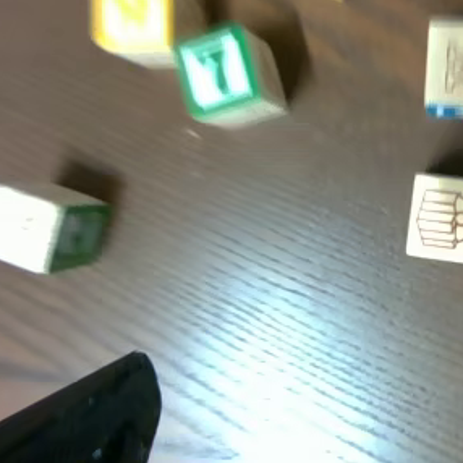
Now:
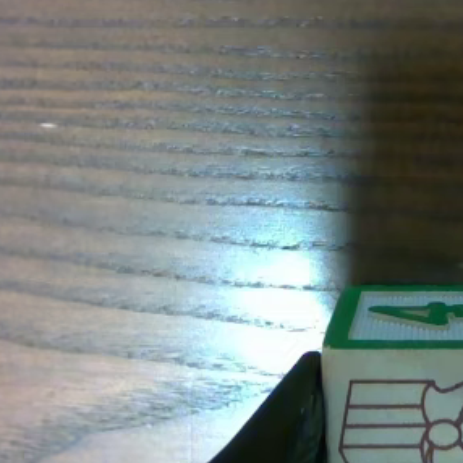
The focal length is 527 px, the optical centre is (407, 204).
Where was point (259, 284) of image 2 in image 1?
[246, 408]
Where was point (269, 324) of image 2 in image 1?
[242, 428]
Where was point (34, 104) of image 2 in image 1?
[186, 292]
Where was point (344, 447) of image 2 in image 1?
moved
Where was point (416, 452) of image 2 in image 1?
moved
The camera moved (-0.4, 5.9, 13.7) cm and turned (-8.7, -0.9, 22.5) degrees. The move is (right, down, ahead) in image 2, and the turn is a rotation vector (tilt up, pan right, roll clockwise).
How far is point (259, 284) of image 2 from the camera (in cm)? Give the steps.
Same point in image 1: (246, 408)
Lens distortion: small
Corrected for the turn = (246, 408) rotated by (8.7, 0.9, -22.5) degrees = (333, 363)
Shift in y = 363 - 284 = 79 px
Pixels from centre = 363 - 204 = 159 px
Depth = (focal length · move down - pixels from centre · move ahead) / shift = (527 · 5.9 - 159 · 13.7) / 79 = (3109.3 - 2178.3) / 79 = 931 / 79 = 11.8 cm
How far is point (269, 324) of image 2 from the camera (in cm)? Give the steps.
Same point in image 1: (242, 428)
Lens distortion: small
Corrected for the turn = (242, 428) rotated by (8.7, 0.9, -22.5) degrees = (337, 381)
Shift in x = 337 - 269 = 68 px
Pixels from centre = 337 - 407 = -70 px
Depth = (focal length · move right - pixels from centre · move ahead) / shift = (527 · (-0.4) - (-70) · 13.7) / 68 = (-210.8 - (-959)) / 68 = 748.2 / 68 = 11.0 cm
